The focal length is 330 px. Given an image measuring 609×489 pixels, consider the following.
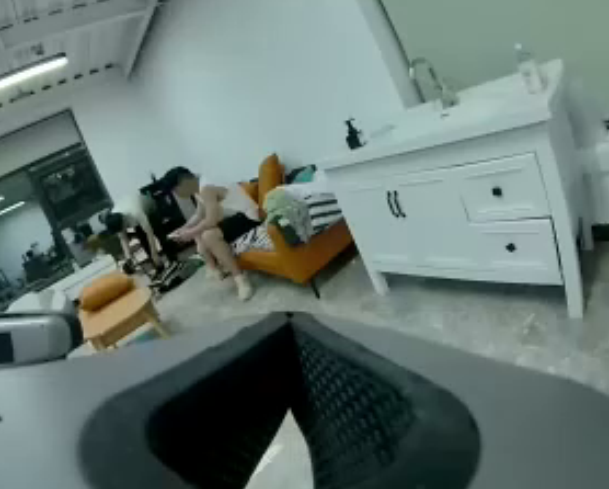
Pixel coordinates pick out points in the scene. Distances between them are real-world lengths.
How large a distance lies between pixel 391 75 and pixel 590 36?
942 millimetres

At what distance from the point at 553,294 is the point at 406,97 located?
1.144 metres

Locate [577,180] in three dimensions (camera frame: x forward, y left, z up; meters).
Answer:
(1.082, -1.074, 0.186)

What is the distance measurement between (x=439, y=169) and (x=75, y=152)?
15.341 feet

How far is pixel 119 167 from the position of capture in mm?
4152

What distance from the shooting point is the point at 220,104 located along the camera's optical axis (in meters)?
2.780

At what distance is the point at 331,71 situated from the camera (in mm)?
1716

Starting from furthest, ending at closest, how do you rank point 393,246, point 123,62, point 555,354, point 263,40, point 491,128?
point 123,62
point 263,40
point 393,246
point 555,354
point 491,128

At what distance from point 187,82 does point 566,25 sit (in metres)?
3.231

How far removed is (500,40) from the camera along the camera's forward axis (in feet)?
3.869

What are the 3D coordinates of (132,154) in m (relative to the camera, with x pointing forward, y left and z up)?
(4.207, 2.433, 1.165)

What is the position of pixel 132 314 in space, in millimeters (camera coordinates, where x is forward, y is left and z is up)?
(1822, 969, -436)

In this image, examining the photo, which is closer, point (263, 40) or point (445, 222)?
point (445, 222)

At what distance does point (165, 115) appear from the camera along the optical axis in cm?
388.4

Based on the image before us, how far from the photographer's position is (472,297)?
1426 millimetres

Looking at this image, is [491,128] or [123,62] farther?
[123,62]

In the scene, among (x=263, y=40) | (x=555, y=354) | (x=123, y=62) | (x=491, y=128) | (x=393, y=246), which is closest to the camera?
(x=491, y=128)

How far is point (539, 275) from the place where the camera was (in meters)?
1.059

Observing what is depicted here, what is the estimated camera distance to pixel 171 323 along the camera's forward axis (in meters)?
2.597

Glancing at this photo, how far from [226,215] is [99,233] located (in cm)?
275.9

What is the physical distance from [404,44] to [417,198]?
905mm

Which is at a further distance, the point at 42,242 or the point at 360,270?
the point at 42,242

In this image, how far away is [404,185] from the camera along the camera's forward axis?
1260mm
